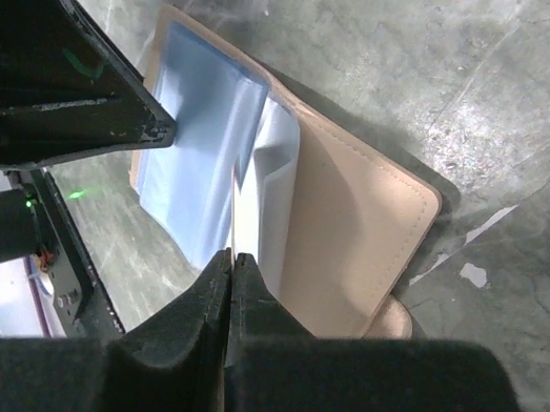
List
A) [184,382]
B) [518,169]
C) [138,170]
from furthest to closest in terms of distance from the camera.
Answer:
[138,170]
[518,169]
[184,382]

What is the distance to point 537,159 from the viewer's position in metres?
0.11

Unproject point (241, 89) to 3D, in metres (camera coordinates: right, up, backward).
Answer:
(-0.013, 0.045, -0.176)

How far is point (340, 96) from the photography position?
152 mm

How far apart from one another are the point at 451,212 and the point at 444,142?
0.79 inches

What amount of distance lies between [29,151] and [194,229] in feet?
0.26

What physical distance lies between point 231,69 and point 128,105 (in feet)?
0.15

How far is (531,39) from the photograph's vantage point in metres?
0.11

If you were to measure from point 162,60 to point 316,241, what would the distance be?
0.12 metres

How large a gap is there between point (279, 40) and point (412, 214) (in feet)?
0.26

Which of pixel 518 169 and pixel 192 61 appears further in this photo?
pixel 192 61

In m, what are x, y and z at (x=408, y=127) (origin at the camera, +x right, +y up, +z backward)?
(0.039, 0.023, -0.136)

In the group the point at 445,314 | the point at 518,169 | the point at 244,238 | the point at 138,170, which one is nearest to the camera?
the point at 518,169

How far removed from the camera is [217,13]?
0.19 metres

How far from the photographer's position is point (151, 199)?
0.24 m

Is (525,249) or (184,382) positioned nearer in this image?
(184,382)

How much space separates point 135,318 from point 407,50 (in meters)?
0.26

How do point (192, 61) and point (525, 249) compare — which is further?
point (192, 61)

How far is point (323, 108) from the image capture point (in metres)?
0.16

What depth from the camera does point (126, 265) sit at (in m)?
0.31

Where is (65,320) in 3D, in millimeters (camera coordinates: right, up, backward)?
(-198, -108, -421)

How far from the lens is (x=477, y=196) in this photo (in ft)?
0.41

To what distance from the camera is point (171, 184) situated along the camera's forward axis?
219mm
